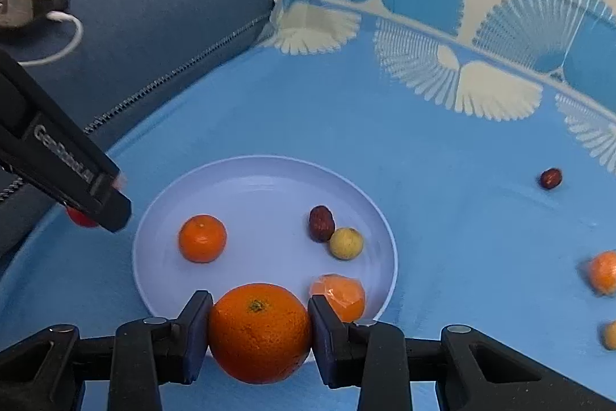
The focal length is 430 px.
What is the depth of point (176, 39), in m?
0.45
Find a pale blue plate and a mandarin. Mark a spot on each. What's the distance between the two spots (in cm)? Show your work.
Pale blue plate: at (265, 181), depth: about 37.6 cm
Mandarin: at (202, 239), depth: about 31.0 cm
Gap across the image: about 6.5 cm
Depth gap = 37.6 - 31.0 = 6.6 cm
Straight-line distance = sqrt(gap across the image^2 + depth gap^2) = sqrt(6.5^2 + 6.6^2) = 9.3 cm
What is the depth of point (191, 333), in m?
0.10
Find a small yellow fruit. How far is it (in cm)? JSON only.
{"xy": [615, 334], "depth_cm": 25.0}
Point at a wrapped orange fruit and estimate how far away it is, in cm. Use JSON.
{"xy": [607, 272], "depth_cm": 28.4}
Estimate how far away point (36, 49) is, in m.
0.30
